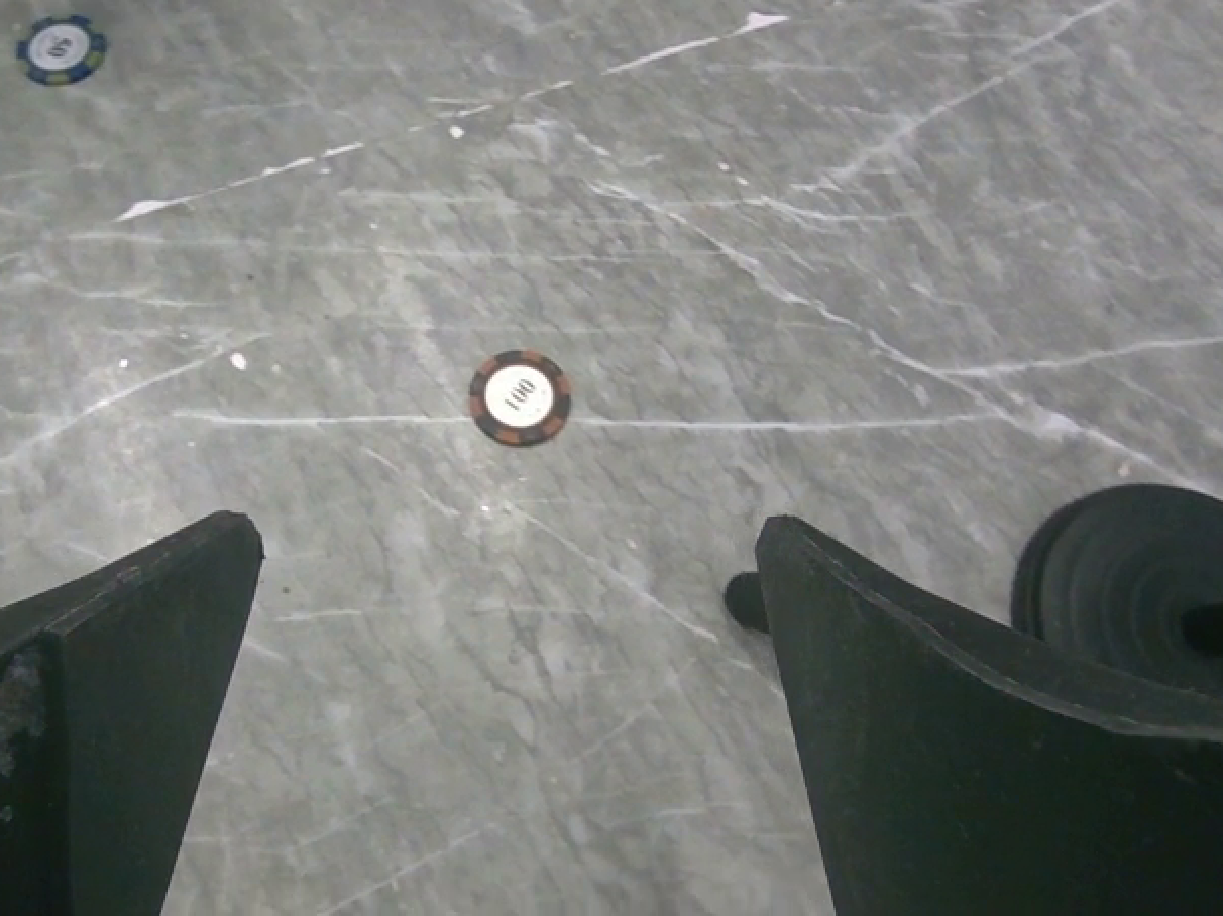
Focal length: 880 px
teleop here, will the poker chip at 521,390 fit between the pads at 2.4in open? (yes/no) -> yes
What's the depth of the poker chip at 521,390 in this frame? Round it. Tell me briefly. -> Somewhere near 14in.
